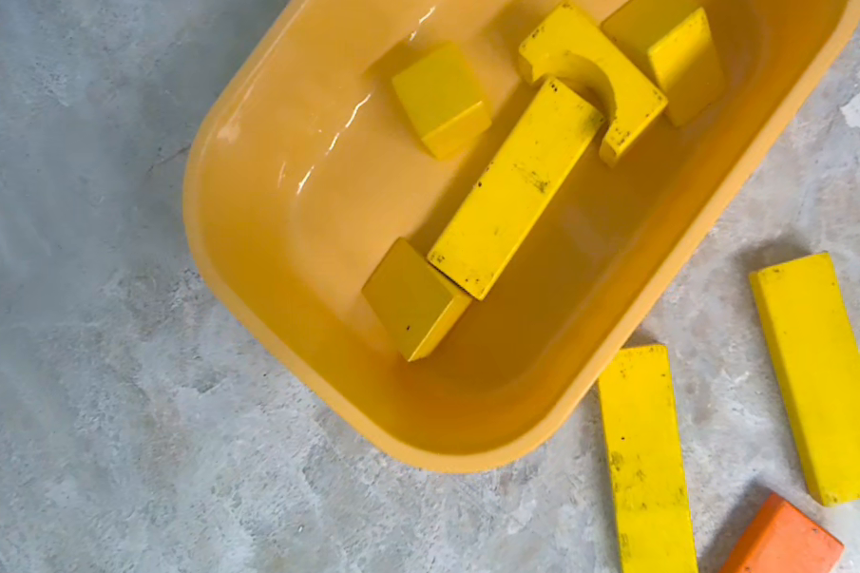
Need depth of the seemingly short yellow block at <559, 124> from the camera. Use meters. 0.265
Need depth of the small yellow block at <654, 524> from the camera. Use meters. 0.254
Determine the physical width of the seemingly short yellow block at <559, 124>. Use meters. 0.028
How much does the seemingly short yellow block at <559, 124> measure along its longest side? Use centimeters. 8.9
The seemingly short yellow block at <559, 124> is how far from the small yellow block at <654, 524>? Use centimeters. 15.6
